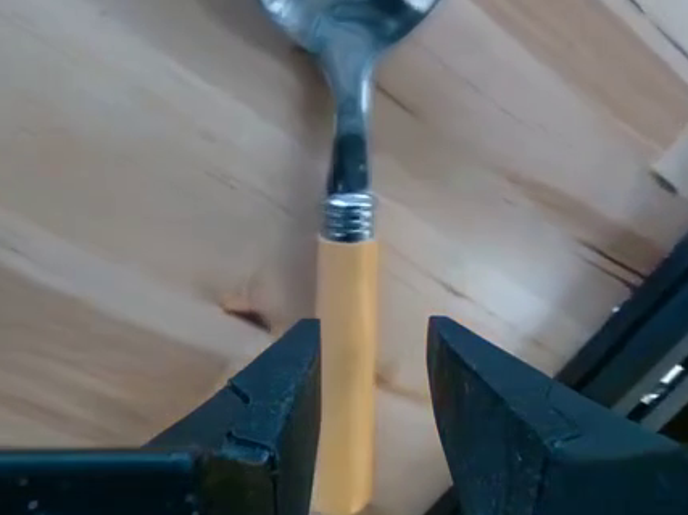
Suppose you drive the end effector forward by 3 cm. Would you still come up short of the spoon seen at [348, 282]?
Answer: no
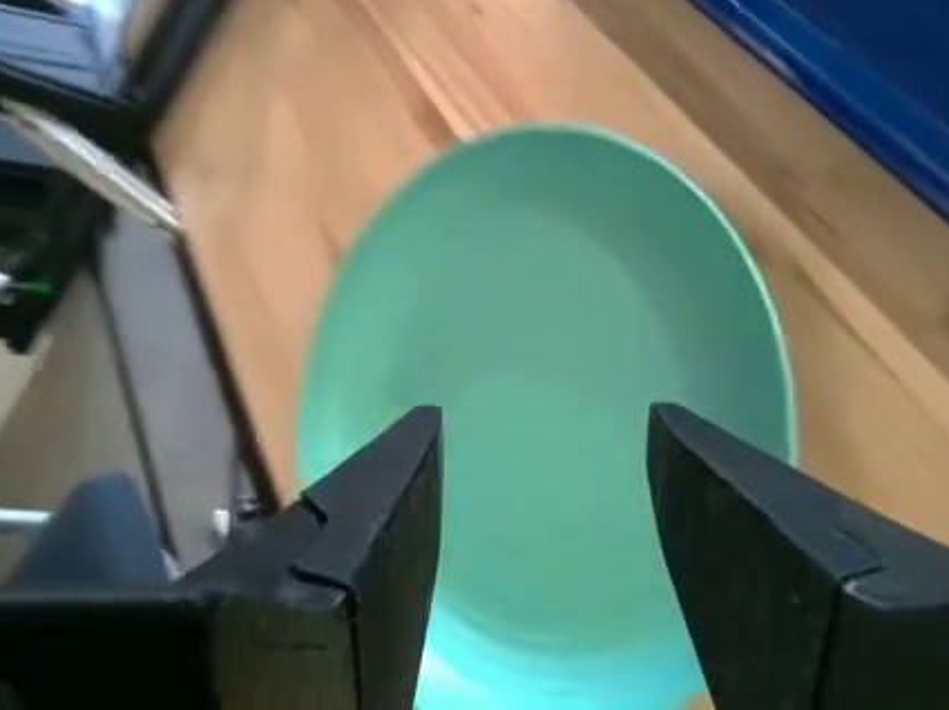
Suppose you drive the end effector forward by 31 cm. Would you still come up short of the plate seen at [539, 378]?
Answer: no
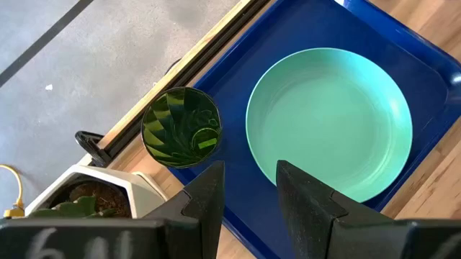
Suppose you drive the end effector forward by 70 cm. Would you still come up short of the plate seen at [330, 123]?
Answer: no
